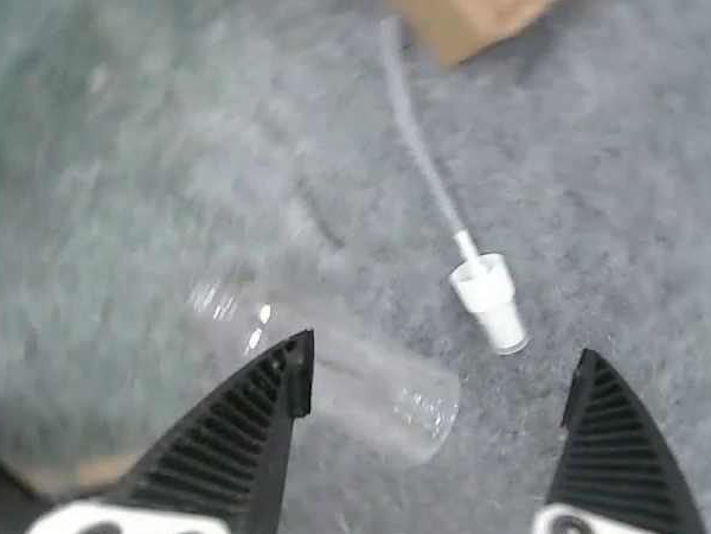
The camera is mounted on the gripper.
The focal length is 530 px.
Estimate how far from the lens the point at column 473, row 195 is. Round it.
24 cm

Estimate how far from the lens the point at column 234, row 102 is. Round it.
23 cm

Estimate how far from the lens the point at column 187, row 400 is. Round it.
25 cm

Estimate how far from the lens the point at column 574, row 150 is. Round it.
24 cm

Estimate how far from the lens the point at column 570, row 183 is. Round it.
24 cm

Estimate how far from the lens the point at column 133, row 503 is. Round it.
8 cm

